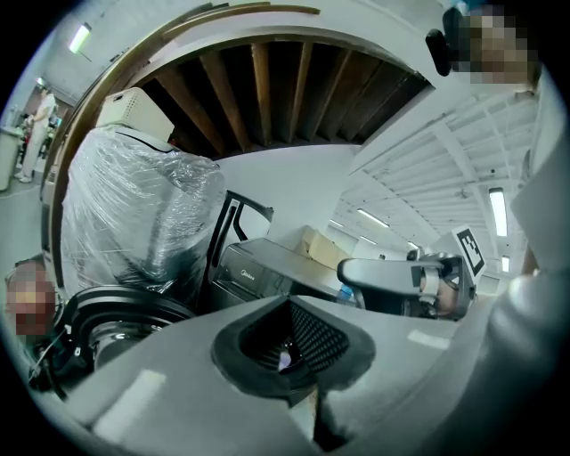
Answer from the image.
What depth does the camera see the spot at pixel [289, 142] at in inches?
Looks like 56.5 in.
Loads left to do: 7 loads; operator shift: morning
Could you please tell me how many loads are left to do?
There are 7 loads left to do.
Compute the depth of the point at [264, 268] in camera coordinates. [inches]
It's 15.1 in away.
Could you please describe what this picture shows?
A fisheye view of an indoor space with a wooden staircase, a large item wrapped in clear plastic, a dark grey appliance and a few people partly in view.
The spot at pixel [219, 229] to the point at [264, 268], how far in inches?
Around 30.9 in.
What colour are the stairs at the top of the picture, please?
The stairs are dark brown.
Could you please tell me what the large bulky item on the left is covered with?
Clear plastic wrap
